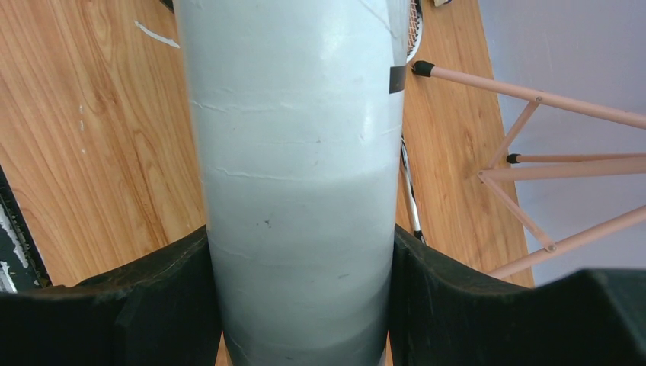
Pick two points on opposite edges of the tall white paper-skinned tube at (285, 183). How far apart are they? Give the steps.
True span ~ 5.1 cm
Edges: (203, 183), (396, 183)
Apparent span = 396 - 203 = 193 px
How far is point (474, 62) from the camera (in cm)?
57.6
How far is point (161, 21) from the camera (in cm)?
24.4
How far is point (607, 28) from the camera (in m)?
0.511
